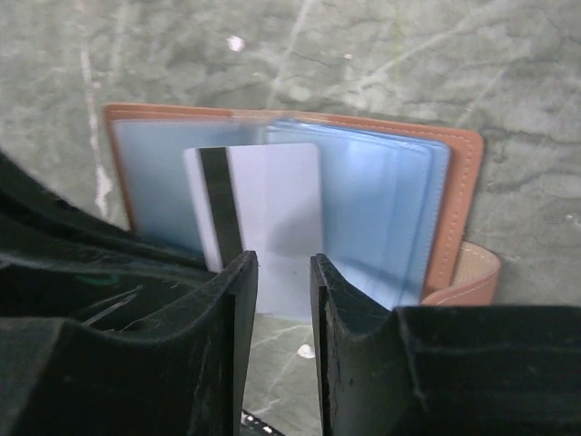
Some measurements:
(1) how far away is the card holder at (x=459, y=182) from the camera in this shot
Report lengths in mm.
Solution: Close to 129 millimeters.
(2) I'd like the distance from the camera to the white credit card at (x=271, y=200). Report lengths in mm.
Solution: Looks like 158 millimeters.
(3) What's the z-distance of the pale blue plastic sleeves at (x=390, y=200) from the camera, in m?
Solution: Estimated at 0.142 meters.
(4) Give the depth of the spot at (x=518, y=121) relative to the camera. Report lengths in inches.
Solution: 4.6 inches, roughly.
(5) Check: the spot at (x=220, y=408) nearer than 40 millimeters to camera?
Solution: no
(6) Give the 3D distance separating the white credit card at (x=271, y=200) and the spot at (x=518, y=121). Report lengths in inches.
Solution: The distance is about 3.8 inches.
